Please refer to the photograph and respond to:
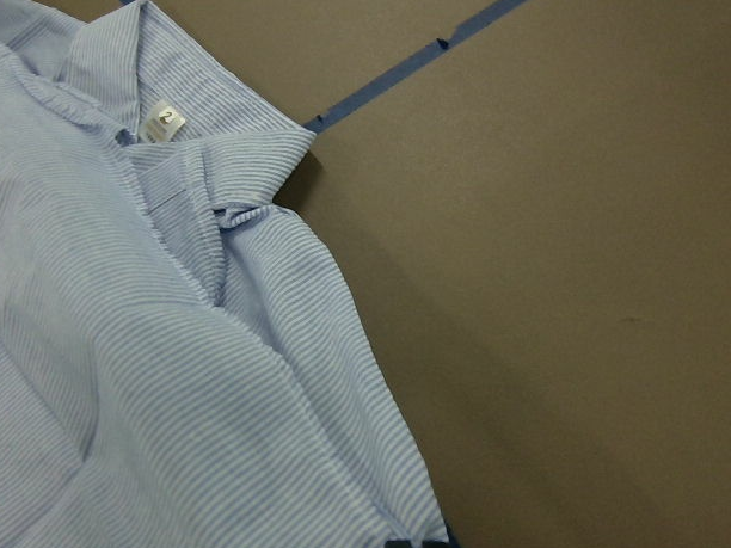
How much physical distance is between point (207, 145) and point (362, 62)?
0.092 meters

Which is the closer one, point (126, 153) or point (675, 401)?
point (675, 401)

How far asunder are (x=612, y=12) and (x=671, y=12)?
0.027 m

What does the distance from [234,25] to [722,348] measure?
29.7 centimetres

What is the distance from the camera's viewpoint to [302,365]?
208 mm

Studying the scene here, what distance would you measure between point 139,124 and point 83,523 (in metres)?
0.209

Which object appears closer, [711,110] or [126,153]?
[711,110]

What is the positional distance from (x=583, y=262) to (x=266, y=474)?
0.152 meters

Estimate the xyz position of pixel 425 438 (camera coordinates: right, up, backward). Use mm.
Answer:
(24, -66, -222)

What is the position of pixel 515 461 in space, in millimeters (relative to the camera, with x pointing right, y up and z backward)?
(58, -72, -212)

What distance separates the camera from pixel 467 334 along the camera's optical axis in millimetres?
231

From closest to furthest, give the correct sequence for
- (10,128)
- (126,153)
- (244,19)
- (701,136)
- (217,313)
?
1. (217,313)
2. (701,136)
3. (10,128)
4. (126,153)
5. (244,19)

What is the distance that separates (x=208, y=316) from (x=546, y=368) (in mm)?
132

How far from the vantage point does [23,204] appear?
0.768 ft

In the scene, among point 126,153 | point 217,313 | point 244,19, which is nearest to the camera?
point 217,313

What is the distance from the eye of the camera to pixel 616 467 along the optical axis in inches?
8.01

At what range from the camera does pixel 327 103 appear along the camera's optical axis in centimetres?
28.7

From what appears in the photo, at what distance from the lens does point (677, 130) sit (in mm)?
241

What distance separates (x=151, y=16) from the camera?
0.341 meters

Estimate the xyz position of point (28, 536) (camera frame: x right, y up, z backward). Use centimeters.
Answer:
(-13.1, -10.2, -21.5)

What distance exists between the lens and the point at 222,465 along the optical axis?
6.44 inches

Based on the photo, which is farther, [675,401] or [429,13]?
[429,13]

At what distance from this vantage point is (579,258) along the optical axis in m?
0.231
